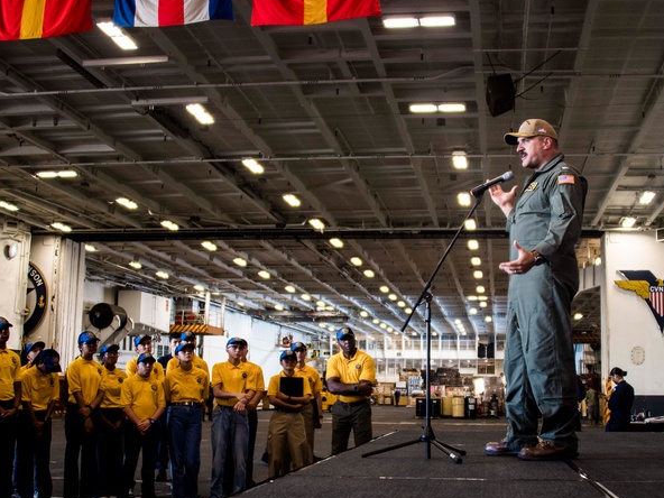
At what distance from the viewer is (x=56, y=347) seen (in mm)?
22498

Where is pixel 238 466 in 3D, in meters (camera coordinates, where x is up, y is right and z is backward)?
(-2.33, -1.00, -7.61)

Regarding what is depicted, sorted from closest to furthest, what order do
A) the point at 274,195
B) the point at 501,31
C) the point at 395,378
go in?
the point at 501,31, the point at 274,195, the point at 395,378

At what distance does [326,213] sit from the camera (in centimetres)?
2126

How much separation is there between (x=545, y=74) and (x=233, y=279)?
2503 centimetres

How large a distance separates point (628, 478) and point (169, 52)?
10.5 metres

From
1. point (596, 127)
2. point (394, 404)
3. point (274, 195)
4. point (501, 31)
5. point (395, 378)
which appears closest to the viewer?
point (501, 31)

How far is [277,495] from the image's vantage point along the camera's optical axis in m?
2.51

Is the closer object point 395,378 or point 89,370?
point 89,370

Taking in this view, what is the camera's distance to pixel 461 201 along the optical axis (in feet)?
63.5

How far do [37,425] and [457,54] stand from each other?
823 centimetres

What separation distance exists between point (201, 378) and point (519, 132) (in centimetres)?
533

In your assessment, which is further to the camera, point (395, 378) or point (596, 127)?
point (395, 378)

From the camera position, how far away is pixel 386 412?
35474 mm

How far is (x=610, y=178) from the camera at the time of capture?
17.6 meters

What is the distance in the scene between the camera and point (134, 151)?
17.1 m

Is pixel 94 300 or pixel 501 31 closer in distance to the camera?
pixel 501 31

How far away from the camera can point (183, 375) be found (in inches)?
317

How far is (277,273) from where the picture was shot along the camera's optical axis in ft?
107

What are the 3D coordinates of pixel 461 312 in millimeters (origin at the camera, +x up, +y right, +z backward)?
(-3990, 8179, -43769)

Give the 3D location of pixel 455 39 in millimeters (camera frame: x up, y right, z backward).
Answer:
(3354, 1999, -11314)

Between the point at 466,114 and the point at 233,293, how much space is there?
88.9ft

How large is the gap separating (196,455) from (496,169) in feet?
39.8
